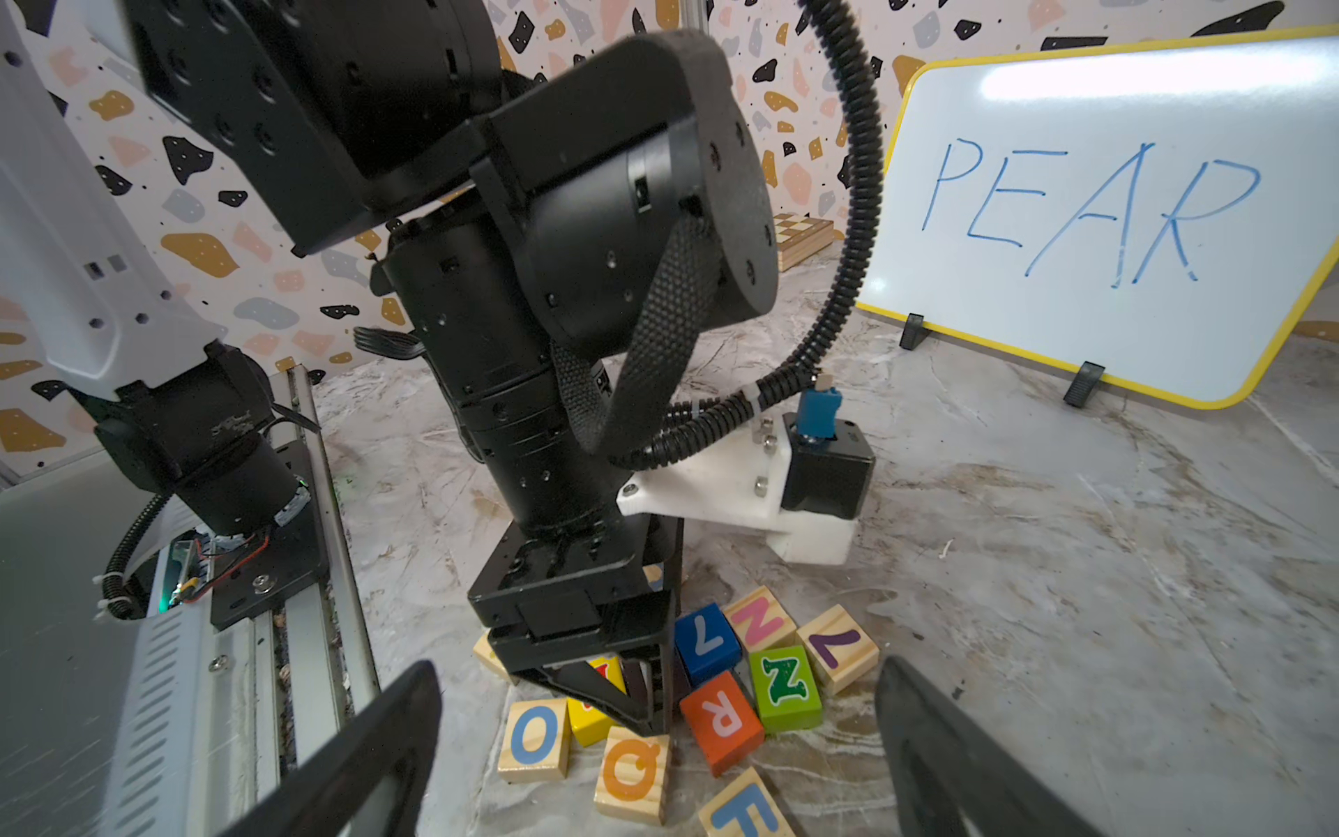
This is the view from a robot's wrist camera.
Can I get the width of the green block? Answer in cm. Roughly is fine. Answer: Approximately 3 cm
